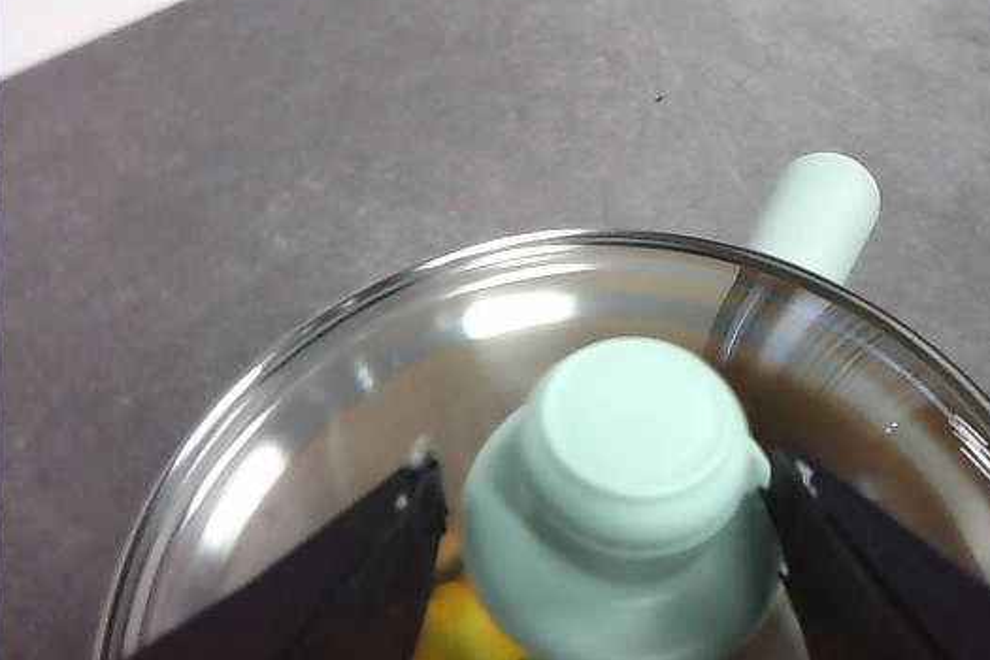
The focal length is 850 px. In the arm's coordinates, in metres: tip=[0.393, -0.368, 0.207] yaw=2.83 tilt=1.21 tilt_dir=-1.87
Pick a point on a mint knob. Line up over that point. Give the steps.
Mint knob: pixel (625, 479)
Going straight down, the gripper lands at: (616, 478)
Gap right in the picture ≈ 0.001 m
Gap up in the picture ≈ -0.010 m
Picture right, in the arm's axes = (cos(yaw), sin(yaw)) = (cos(2.83), sin(2.83)) = (-0.952, 0.307)
Picture up, in the arm's axes = (-sin(yaw), cos(yaw)) = (-0.307, -0.952)
Move = gap right × picture right + gap up × picture up = 0.001 × (-0.952, 0.307) + (-0.010) × (-0.307, -0.952) = (0.002, 0.010) m
Target = tip + move = (0.393, -0.368) + (0.002, 0.010) = (0.395, -0.358) m
Distance to move = √(0.002² + 0.010²) = 0.010 m
Lined up before the move (within 0.02 m)? 0.010 < 0.02, so yes
